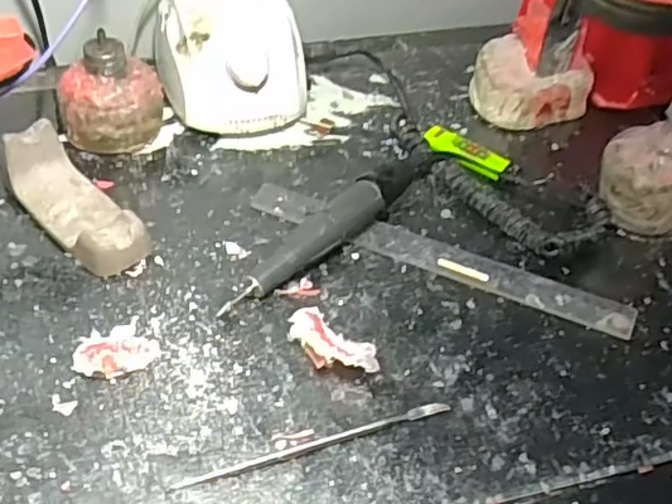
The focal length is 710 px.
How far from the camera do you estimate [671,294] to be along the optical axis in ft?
1.600

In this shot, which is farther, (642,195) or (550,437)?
(642,195)

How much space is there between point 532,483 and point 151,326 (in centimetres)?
23.0

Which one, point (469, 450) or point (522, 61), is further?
point (522, 61)

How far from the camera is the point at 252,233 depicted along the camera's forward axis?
18.97 inches

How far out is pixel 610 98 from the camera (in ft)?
2.009

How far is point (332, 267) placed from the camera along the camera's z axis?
0.469 m

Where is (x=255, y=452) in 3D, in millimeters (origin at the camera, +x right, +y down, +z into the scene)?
(-43, 106, 366)

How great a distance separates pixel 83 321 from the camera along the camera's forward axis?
0.411 metres

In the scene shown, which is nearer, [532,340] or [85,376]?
[85,376]

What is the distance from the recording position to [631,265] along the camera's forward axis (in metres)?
0.506

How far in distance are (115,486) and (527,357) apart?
250 mm

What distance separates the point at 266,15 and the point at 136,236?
0.695 ft

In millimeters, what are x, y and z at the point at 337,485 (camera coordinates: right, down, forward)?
(0, 121, 361)

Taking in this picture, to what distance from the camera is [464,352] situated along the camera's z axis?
0.434 metres

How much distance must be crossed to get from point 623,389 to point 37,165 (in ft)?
1.322

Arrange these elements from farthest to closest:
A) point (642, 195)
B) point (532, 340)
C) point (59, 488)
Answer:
1. point (642, 195)
2. point (532, 340)
3. point (59, 488)

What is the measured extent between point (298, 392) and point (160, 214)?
169 mm

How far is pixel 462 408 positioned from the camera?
0.403 metres

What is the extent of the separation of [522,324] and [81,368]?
0.269 m

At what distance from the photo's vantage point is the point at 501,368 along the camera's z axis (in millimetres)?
429

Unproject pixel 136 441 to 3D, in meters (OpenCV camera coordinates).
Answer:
(-0.105, 0.100, 0.361)

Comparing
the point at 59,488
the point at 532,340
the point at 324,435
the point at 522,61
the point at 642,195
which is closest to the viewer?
the point at 59,488
